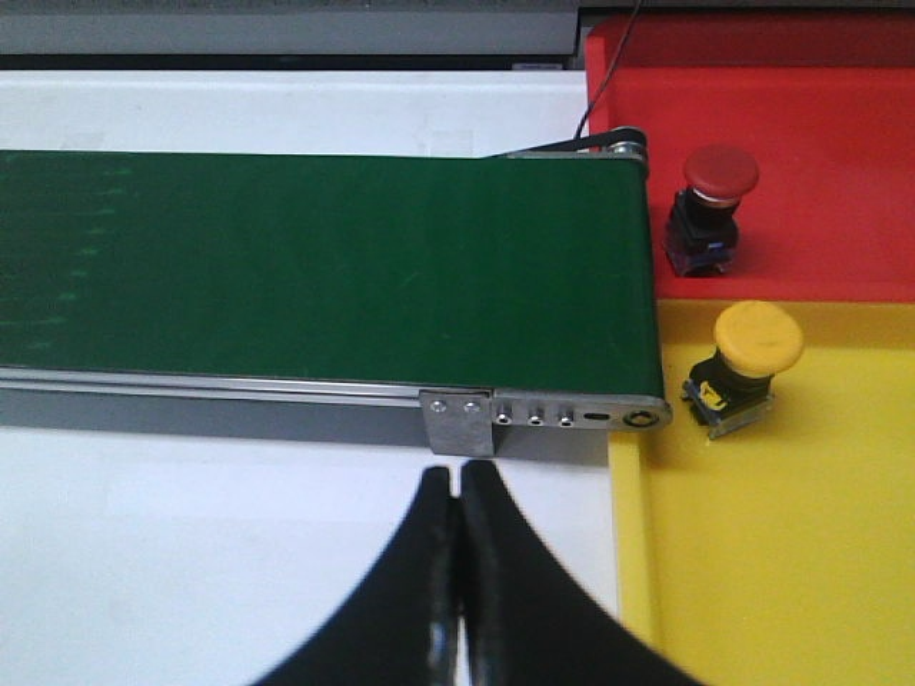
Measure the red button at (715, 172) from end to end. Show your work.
Real size ≈ 3.7 cm
Edge pixels: (684, 172), (758, 172)
Size in the image = 758 - 684 = 74 px
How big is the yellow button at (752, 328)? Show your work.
Real size ≈ 3.7 cm
Edge pixels: (735, 303), (780, 370)
Size in the image = sqrt((780 - 735)^2 + (370 - 303)^2) = 81 px
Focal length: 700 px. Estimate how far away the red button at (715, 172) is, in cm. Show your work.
Depth = focal length * real size / size in the image = 700 * 3.7 / 74 = 35.0 cm
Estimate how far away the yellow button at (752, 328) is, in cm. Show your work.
Depth = focal length * real size / size in the image = 700 * 3.7 / 81 = 32.0 cm
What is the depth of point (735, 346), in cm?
31.6
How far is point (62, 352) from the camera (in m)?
0.34
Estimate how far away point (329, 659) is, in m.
0.06
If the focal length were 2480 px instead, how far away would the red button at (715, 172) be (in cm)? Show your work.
Depth = focal length * real size / size in the image = 2480 * 3.7 / 74 = 124.0 cm
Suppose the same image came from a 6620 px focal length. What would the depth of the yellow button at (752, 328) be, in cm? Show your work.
Depth = focal length * real size / size in the image = 6620 * 3.7 / 81 = 302.4 cm
